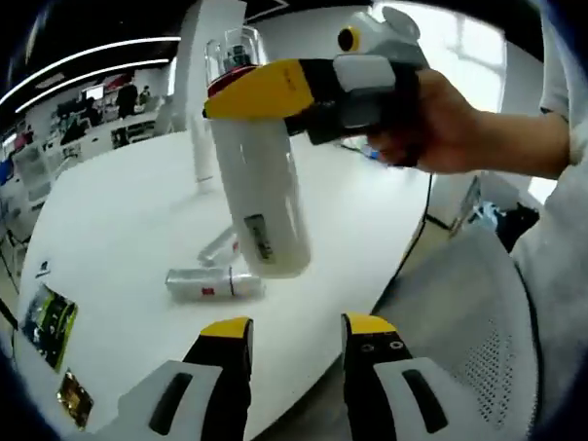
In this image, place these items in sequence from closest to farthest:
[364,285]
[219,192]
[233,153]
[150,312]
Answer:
[233,153]
[150,312]
[364,285]
[219,192]

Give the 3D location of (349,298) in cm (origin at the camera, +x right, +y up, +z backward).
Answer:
(7.1, -10.1, -24.8)

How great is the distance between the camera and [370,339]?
3.05 inches

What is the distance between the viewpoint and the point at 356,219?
40.9 centimetres

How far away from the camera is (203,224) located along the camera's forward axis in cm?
33.6

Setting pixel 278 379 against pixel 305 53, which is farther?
pixel 305 53

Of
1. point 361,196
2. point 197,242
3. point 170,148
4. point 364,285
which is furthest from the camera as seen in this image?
point 170,148

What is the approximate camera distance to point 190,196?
15.96 inches

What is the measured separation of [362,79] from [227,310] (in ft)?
0.803

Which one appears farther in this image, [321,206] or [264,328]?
[321,206]

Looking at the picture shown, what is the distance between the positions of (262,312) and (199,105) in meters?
2.881

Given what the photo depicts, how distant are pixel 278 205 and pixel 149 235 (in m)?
0.302

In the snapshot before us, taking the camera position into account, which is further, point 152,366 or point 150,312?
point 150,312

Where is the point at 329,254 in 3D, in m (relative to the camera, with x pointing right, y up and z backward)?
(0.055, -0.053, -0.313)

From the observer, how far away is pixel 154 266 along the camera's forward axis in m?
0.242

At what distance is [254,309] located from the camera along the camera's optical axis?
221 millimetres

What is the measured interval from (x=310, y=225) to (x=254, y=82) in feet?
1.005

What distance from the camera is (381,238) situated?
0.362m

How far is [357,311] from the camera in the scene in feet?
0.760

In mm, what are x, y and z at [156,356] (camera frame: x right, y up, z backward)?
(-145, -142, -144)

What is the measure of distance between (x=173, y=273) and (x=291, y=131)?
0.655ft

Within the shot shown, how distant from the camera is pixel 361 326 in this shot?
89 millimetres

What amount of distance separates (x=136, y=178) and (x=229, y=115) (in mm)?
563
